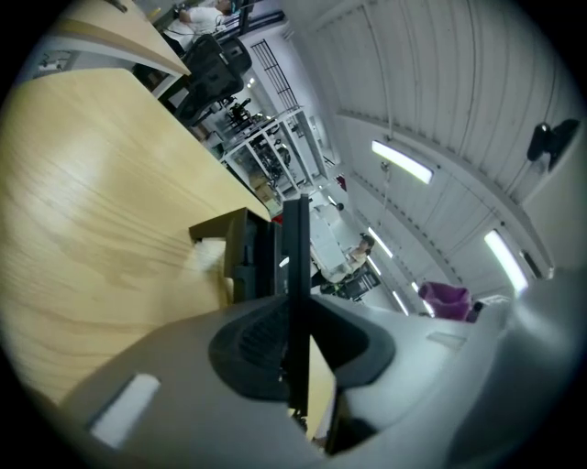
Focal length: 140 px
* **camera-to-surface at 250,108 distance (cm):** 547
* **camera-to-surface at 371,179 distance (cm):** 320
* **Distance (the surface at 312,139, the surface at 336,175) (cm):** 154
